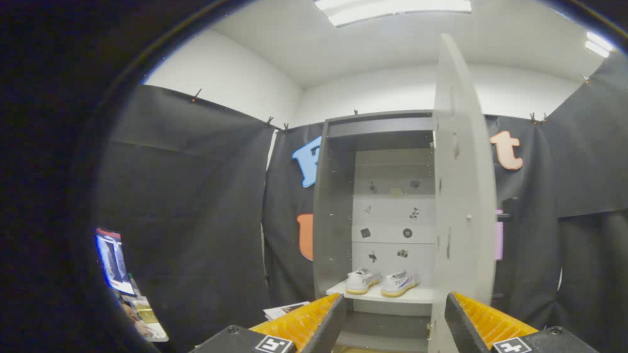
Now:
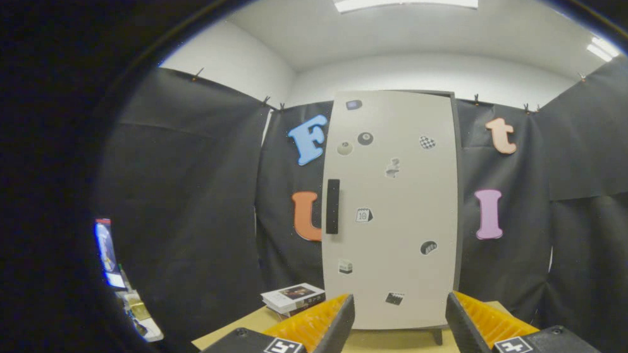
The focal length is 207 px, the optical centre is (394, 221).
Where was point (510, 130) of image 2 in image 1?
[515, 143]
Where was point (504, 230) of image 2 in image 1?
[512, 250]
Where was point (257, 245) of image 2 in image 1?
[264, 263]
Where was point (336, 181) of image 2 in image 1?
moved
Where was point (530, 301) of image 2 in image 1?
[537, 320]
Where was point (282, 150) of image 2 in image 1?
[287, 172]
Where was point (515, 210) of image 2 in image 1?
[523, 230]
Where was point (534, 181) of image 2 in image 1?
[542, 196]
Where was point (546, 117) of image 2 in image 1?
[553, 126]
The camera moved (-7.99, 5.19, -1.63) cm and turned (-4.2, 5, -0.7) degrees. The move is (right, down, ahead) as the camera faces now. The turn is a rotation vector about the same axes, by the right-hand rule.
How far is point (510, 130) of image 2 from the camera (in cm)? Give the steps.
Match in image 1: (515, 143)
Lens distortion: too large to triangulate
Estimated depth ≈ 97.9 cm
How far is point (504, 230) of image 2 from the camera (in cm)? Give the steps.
Match in image 1: (512, 250)
Lens distortion: too large to triangulate
Estimated depth ≈ 99.6 cm
